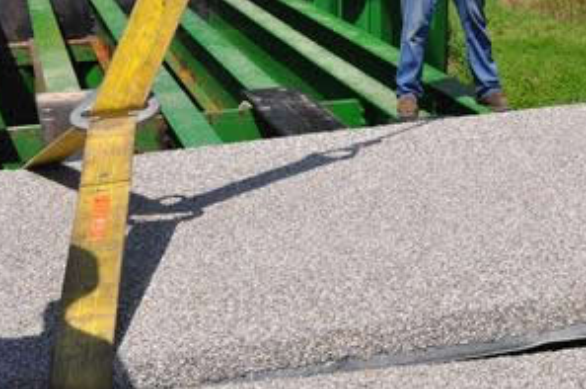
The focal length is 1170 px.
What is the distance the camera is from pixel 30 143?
19.5ft

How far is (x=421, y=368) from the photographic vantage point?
354 centimetres

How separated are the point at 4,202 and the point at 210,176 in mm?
845

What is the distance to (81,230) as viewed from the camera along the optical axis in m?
3.61

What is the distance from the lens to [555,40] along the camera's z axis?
12.2 meters

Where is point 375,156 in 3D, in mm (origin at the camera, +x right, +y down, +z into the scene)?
(371, -168, 5210)

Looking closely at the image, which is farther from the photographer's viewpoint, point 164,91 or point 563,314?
point 164,91

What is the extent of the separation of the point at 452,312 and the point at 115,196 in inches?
43.9

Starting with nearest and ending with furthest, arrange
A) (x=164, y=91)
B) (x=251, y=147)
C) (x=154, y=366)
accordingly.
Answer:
1. (x=154, y=366)
2. (x=251, y=147)
3. (x=164, y=91)

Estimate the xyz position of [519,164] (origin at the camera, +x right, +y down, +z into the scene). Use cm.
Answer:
(98, -13, 499)

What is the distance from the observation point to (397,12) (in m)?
10.0

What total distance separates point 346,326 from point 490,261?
2.20ft

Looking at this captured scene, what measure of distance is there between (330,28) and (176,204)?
12.4 feet

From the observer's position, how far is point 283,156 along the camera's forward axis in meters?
5.21

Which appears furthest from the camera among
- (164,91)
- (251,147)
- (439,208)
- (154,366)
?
(164,91)

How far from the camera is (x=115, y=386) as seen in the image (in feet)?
11.2

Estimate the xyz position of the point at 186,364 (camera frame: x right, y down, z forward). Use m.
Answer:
(-0.31, 0.50, 3.47)

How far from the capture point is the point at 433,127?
565 centimetres

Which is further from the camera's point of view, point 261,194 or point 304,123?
point 304,123

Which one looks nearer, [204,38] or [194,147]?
[194,147]

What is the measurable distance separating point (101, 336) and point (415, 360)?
3.18ft

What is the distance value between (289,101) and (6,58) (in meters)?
3.80

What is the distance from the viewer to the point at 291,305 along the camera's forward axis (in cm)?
370
